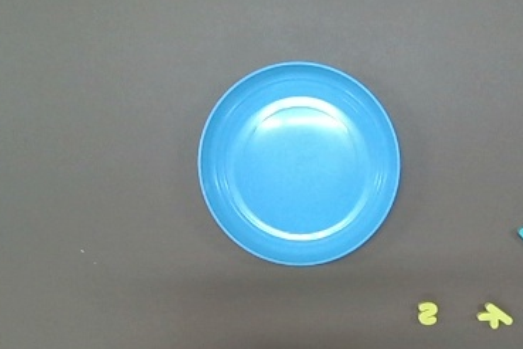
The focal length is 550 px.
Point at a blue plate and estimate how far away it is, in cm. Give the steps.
Pixel: (298, 145)
Edges: (299, 63), (299, 264)
Apparent size = 264 - 63 = 201 px
Actual size ≈ 19.7 cm
Depth = focal length × actual size / apparent size = 550 × 19.7 / 201 = 53.9 cm
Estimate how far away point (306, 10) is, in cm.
53.6
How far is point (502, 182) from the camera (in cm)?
56.3
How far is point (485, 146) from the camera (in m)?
0.557
